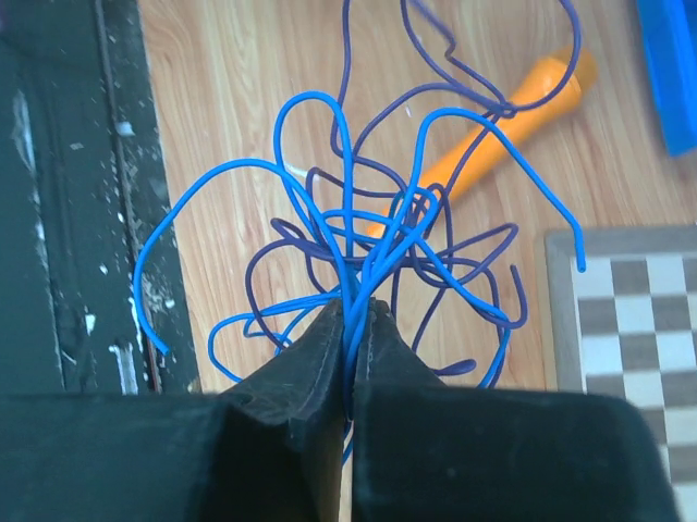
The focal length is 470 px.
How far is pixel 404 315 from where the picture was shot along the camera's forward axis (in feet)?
1.260

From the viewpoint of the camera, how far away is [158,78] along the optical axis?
0.404 meters

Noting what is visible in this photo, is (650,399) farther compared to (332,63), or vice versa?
(332,63)

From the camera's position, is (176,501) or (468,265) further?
(468,265)

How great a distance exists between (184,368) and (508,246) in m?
0.283

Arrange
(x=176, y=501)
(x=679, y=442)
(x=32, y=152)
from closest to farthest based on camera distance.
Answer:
(x=176, y=501) → (x=679, y=442) → (x=32, y=152)

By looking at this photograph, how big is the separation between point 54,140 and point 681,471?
56.7cm

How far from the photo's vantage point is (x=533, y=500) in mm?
29

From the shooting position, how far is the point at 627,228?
0.370m

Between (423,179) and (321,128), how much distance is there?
10.0 centimetres

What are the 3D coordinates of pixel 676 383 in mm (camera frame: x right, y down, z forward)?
(260, 97, 355)

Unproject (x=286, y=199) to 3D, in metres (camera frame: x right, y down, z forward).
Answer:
(-0.051, -0.052, 0.394)

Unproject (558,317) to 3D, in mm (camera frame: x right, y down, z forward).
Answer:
(165, 44, 360)

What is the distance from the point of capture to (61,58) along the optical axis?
40.1 centimetres

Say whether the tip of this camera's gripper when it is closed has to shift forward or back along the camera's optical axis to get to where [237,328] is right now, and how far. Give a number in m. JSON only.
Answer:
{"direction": "forward", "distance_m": 0.233}

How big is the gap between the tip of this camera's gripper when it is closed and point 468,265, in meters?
0.257

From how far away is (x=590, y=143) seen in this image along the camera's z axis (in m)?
0.402

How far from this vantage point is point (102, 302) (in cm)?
38.1

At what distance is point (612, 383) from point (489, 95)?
0.856ft

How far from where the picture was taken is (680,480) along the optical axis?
0.347 meters

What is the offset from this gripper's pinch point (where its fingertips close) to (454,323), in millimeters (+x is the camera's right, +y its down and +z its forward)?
(87, 35, 234)

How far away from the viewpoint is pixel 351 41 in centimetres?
40.9

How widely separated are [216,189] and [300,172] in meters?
0.071

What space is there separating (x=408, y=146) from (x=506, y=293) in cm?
15.0

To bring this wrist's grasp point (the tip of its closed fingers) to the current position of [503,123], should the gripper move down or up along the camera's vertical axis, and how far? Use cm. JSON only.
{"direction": "up", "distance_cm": 12.8}

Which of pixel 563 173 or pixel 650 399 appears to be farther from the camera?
pixel 563 173

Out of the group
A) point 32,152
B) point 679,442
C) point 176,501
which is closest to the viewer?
point 176,501
